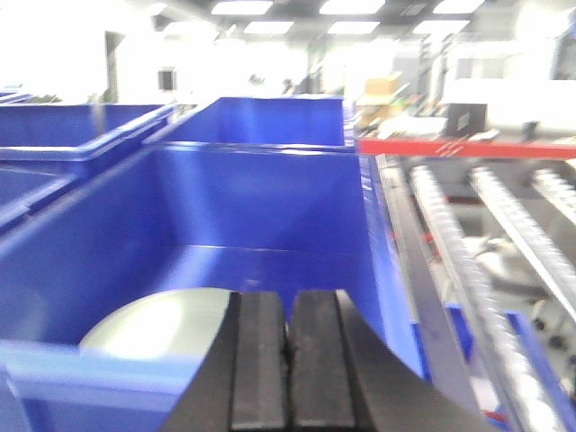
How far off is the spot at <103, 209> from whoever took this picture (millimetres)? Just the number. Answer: 556
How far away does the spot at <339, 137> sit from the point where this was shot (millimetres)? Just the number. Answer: 1140
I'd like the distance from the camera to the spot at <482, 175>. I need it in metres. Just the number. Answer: 1.200
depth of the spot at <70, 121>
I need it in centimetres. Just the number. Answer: 102.0
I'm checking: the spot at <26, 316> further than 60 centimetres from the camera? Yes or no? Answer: No
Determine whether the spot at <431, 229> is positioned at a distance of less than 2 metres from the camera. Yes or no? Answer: Yes
